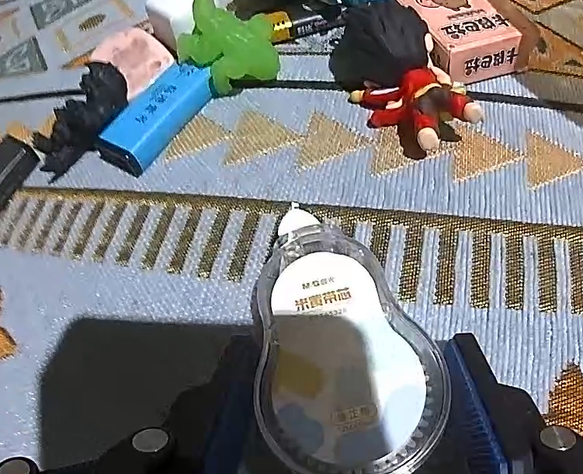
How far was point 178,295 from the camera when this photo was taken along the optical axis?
147mm

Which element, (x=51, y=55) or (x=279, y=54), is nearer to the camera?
(x=279, y=54)

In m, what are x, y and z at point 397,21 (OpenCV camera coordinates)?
(0.037, -0.078, 0.158)

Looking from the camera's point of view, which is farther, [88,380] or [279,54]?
[279,54]

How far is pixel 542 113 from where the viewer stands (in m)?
0.161

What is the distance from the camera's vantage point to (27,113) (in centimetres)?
21.7

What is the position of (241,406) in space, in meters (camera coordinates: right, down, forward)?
(-0.011, 0.036, 0.098)

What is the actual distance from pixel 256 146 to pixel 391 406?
107mm

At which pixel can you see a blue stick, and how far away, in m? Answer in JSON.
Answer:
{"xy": [151, 120], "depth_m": 0.174}

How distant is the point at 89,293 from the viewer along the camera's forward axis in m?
0.153

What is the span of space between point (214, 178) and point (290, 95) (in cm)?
4.7

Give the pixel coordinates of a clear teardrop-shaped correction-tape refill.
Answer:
[341, 373]

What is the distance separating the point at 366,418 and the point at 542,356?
0.178 ft

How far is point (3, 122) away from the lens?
21.8 centimetres

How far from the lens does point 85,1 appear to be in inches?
10.80

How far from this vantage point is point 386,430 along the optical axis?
0.332ft

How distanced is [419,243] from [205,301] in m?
0.068

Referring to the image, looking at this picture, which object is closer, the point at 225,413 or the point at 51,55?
the point at 225,413

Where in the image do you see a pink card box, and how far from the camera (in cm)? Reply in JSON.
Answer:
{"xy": [470, 39], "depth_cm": 16.0}

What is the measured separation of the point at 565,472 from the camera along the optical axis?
62 mm
